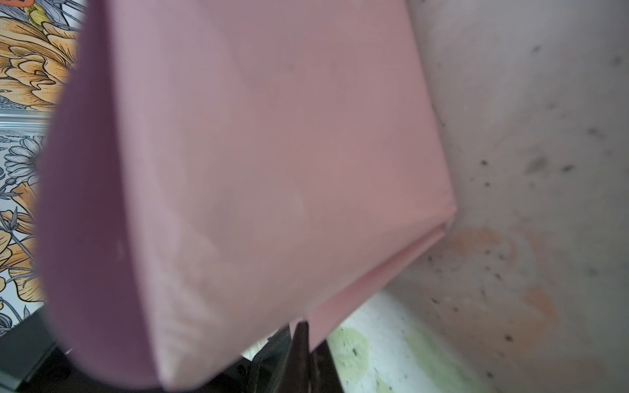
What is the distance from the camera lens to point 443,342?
0.078 m

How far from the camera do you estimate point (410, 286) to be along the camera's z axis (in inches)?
3.38

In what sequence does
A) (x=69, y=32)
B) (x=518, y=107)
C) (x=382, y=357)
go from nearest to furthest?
(x=518, y=107), (x=382, y=357), (x=69, y=32)

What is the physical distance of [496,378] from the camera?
0.217 ft

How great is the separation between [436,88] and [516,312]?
0.211 feet

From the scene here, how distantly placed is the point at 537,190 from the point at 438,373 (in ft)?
0.221

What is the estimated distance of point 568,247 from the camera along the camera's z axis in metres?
0.051

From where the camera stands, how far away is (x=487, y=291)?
0.065 metres

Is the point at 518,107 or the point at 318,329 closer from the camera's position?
the point at 518,107

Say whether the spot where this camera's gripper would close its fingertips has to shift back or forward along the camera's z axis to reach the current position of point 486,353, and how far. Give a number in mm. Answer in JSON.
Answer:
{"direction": "back", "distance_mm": 27}

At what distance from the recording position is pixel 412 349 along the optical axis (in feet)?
0.291

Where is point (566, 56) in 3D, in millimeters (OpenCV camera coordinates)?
(55, -30, 47)

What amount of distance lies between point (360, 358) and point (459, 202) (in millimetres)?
93

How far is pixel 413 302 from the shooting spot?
85 mm

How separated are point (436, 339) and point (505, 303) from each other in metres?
0.028

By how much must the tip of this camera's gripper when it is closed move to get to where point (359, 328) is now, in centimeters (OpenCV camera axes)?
(2.8, 0.8, 2.0)

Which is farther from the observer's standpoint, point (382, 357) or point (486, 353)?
point (382, 357)

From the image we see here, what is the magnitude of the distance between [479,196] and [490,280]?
0.023m

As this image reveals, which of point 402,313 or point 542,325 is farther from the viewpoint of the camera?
point 402,313

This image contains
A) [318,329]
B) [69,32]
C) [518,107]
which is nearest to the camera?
[518,107]

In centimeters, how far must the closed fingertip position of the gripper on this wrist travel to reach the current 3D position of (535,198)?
8.7

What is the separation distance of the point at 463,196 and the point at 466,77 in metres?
0.031

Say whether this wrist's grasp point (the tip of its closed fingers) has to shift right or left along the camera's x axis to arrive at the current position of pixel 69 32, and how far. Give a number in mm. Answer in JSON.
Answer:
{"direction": "left", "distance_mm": 432}

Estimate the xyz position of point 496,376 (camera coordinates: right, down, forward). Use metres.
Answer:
(0.057, 0.047, 0.066)

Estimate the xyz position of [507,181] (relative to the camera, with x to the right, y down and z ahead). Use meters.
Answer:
(0.052, -0.007, 0.058)

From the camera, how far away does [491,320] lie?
65mm

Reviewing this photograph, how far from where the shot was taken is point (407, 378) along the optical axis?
0.305 ft
